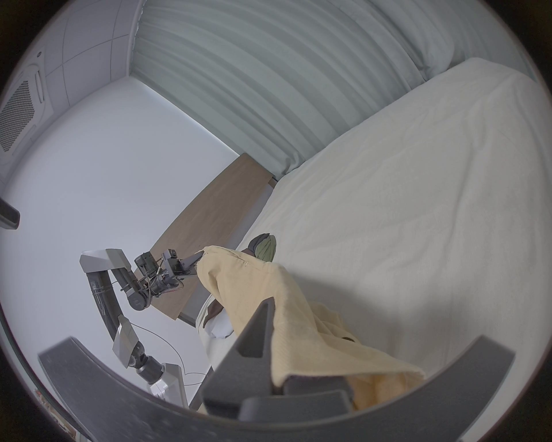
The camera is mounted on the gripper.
Query: What's the 3D distance the point at x=367, y=115 to the point at x=401, y=130, in cm? Return JSON.
Result: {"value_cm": 55.2}
Query: Where along the depth axis is the point at x=385, y=221, counting from the camera, in cm? Return JSON.
Result: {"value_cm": 27.5}
Query: Would the point at x=359, y=264 be farther from the viewpoint than the point at x=401, y=130? Return JSON.
Result: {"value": false}
Query: Report the depth value at the point at x=367, y=115. Report lengths in cm. Return JSON.
Result: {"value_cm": 77.6}
Query: What's the camera's distance to the point at x=283, y=130, in cm? Return JSON.
Result: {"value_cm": 112.2}
Query: i need the depth for the point at x=263, y=149
Report lengths in cm. Return JSON.
Result: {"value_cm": 131.1}
Query: Between the point at x=283, y=130 and the point at x=284, y=169, what's the distance, in cm? Return JSON.
Result: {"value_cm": 37.5}
Query: What is the distance between the camera and the point at x=284, y=169, in cm? Return JSON.
Result: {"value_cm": 138.9}
